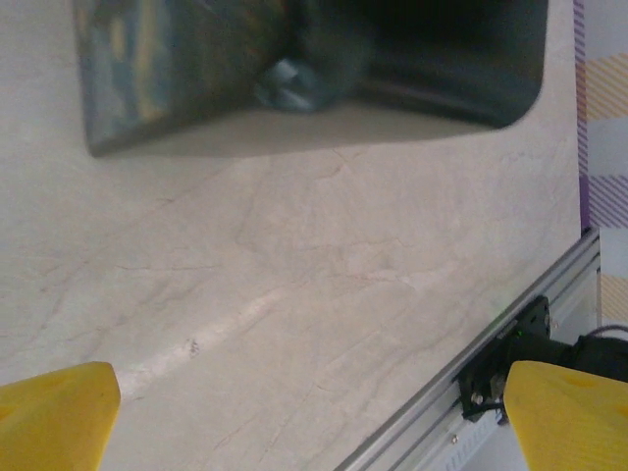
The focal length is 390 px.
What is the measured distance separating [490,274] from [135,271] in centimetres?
37.9

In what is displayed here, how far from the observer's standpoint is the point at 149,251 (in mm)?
214

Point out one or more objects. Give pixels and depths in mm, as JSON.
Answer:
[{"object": "frame rail", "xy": [470, 352], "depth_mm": 428}]

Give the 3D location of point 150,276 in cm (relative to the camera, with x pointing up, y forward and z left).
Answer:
(-2.2, 21.6, 8.9)

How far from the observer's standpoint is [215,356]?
245mm

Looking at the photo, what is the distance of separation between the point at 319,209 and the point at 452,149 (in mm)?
171

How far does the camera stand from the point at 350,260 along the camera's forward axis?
0.306 meters

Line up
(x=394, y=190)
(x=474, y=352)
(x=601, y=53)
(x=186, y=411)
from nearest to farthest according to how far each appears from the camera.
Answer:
1. (x=186, y=411)
2. (x=394, y=190)
3. (x=474, y=352)
4. (x=601, y=53)

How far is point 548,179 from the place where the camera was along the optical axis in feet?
1.646

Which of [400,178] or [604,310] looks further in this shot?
[604,310]

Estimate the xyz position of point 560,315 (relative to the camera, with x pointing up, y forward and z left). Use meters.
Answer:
(-0.118, 0.573, -0.379)

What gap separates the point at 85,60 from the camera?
0.173 m

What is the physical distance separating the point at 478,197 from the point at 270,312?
0.872ft

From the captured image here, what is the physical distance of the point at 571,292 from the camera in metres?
0.589

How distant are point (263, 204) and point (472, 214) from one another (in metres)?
0.250

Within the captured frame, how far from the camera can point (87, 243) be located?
196 millimetres

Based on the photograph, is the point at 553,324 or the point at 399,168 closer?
the point at 399,168

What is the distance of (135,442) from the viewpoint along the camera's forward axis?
8.67 inches
